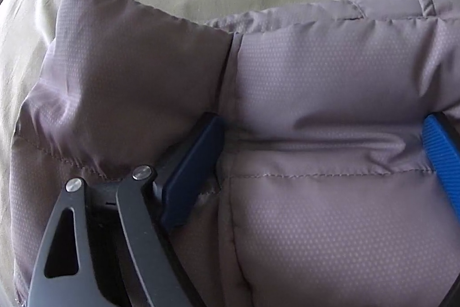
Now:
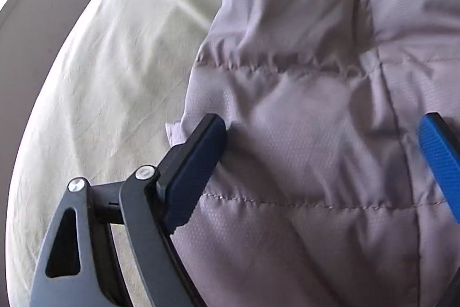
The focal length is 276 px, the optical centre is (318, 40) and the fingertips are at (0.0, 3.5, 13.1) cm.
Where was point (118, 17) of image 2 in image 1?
[0, 50]
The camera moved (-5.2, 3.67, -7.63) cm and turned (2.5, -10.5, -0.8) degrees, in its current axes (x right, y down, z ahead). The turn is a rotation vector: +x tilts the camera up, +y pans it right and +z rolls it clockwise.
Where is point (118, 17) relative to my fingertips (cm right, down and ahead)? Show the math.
In image 1: (0, 50)
Lens distortion: too large to triangulate
Depth ≈ 25.4 cm
Right of the camera ≈ -22.8 cm
Down from the camera ≈ -2.6 cm
Offset = (right, down, depth) − fingertips = (-22.8, -2.6, 25.4) − (0.0, 3.5, 13.1) = (-22.8, -6.1, 12.3) cm
Between the fingers? no
